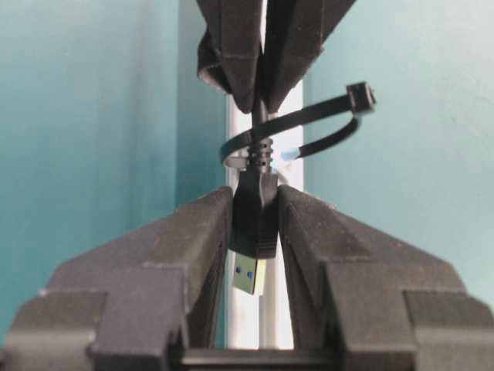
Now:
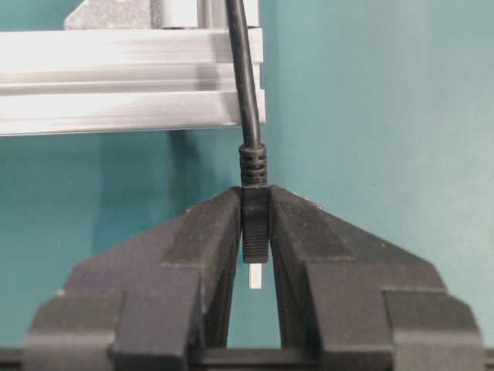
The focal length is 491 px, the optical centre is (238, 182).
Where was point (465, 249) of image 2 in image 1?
out of view
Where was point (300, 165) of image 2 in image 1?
out of view
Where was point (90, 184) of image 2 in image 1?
out of view
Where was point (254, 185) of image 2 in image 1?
moved
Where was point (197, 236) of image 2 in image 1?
on the gripper
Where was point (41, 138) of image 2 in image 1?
out of view
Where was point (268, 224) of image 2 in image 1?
moved
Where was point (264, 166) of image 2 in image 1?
moved
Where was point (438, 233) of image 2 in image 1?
out of view
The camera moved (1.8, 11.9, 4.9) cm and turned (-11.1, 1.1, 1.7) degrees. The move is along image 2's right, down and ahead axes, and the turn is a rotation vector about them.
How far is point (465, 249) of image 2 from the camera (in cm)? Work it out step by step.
Match in image 1: out of view, so can't triangulate
Estimated depth ≈ 19.3 cm
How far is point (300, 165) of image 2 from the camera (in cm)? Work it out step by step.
Match in image 1: out of view, so can't triangulate
Estimated depth ≈ 18.2 cm
